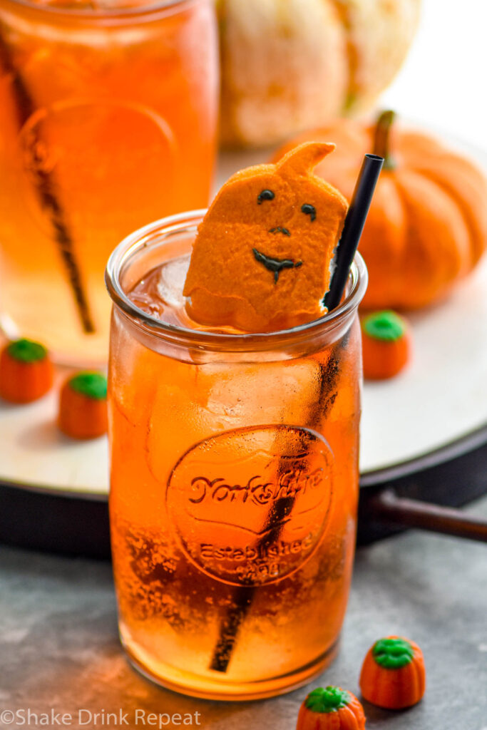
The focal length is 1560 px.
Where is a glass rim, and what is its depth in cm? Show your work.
Location: (206, 335)
Edge pixels: (105, 271), (344, 317)
Span in pixels = √((344 − 105)² + (317 − 271)²) = 243 px
Real span ≈ 6.6 cm
Depth = focal length × real span / span in pixels = 1560 × 6.6 / 243 = 42.4 cm
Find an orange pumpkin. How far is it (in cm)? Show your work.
Location: (393, 674)
Edge pixels: (388, 708), (398, 636)
Span in pixels = √((398 − 388)² + (708 − 636)²) = 73 px
Real span ≈ 2.2 cm
Depth = focal length × real span / span in pixels = 1560 × 2.2 / 73 = 47.0 cm
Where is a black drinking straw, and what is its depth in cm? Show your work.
Location: (330, 301)
Edge pixels: (220, 669), (377, 155)
Span in pixels = √((377 − 220)² + (669 − 155)²) = 537 px
Real span ≈ 14.8 cm
Depth = focal length × real span / span in pixels = 1560 × 14.8 / 537 = 43.0 cm
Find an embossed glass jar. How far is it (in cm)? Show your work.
Location: (231, 485)
Edge pixels: (202, 211), (245, 696)
Span in pixels = √((245 − 202)² + (696 − 211)²) = 487 px
Real span ≈ 13.8 cm
Depth = focal length × real span / span in pixels = 1560 × 13.8 / 487 = 44.2 cm
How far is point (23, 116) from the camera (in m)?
0.542
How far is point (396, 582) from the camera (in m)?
0.522
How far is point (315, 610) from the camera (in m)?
0.464
